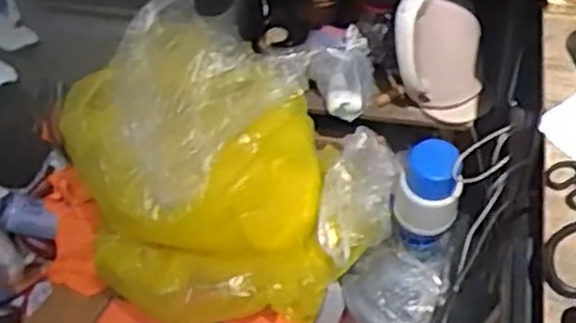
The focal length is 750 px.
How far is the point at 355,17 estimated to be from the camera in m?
1.399

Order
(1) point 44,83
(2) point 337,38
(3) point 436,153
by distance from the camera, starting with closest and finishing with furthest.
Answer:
(3) point 436,153
(2) point 337,38
(1) point 44,83

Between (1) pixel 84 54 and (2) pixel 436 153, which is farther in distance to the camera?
(1) pixel 84 54

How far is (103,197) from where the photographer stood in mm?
1253

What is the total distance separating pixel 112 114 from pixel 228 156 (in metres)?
0.227

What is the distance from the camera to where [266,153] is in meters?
1.204

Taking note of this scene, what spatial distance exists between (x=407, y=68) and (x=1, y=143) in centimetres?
87.3

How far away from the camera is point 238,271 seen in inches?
48.60

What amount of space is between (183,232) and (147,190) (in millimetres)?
98

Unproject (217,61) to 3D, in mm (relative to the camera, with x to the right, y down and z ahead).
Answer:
(-108, -155, 1164)

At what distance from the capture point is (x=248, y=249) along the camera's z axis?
1.238 meters

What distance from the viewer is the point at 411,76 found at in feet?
4.233

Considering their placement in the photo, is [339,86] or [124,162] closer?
[124,162]

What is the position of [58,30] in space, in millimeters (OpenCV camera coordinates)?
(-444, -255, 1467)

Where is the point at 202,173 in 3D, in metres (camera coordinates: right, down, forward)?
(-0.130, 0.019, 1.149)

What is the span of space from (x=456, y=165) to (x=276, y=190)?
30.0 centimetres

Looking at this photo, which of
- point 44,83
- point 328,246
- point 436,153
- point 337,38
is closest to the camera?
point 436,153

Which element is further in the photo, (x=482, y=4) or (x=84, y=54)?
(x=84, y=54)

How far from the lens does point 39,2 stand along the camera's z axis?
1.449 m

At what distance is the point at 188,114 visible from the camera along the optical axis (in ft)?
3.701

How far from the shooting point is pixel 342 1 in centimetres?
142.4

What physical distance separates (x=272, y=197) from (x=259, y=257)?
102 mm

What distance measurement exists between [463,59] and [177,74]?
500 millimetres
